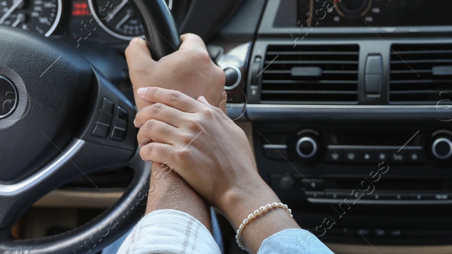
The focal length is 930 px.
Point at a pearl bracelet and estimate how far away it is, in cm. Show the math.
Location: (254, 216)
Edges: (235, 237), (280, 202)
Apparent size = √((280 - 235)² + (237 - 202)²) = 57 px
True size ≈ 5.3 cm
Distance = focal length × true size / apparent size = 930 × 5.3 / 57 = 86.5 cm
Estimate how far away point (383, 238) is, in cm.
141.9
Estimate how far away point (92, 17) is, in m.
1.256
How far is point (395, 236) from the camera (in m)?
1.417
